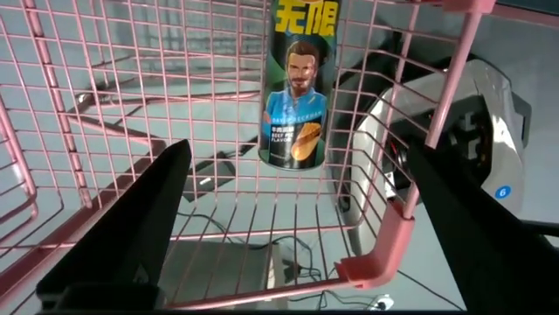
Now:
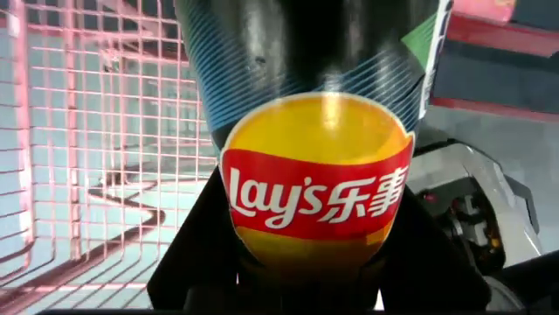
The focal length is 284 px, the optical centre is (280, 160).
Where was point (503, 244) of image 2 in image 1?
[491, 159]
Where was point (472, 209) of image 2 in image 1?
[469, 125]
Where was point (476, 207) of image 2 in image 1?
[474, 124]
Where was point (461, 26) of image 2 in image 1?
out of view
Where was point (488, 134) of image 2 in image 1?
[506, 45]
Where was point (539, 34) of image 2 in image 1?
out of view
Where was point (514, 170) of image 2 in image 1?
[521, 85]
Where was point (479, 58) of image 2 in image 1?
out of view
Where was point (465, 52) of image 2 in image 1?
out of view
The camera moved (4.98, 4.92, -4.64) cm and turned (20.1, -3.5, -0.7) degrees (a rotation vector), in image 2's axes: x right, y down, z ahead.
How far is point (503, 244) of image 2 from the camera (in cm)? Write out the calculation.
In image 1: (491, 159)
Lens distortion: small
With the camera's turn undone = (491, 159) rotated by (-20.1, 3.5, 0.7) degrees = (534, 269)
Shift in x = 534 - 503 = 31 px
Pixels from centre = 534 - 280 = 254 px
Depth = (focal length * move right - pixels from centre * move ahead) / shift = (284 * 4.98 - 254 * (-4.64)) / 31 = (1414.32 - (-1178.56)) / 31 = 2592.88 / 31 = 83.6 cm
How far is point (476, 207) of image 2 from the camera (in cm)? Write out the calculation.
In image 1: (474, 124)
Lens distortion: small
With the camera's turn undone = (474, 124) rotated by (-20.1, 3.5, 0.7) degrees = (505, 228)
Shift in x = 505 - 476 = 29 px
Pixels from centre = 505 - 280 = 225 px
Depth = (focal length * move right - pixels from centre * move ahead) / shift = (284 * 4.98 - 225 * (-4.64)) / 29 = (1414.32 - (-1044)) / 29 = 2458.32 / 29 = 84.8 cm
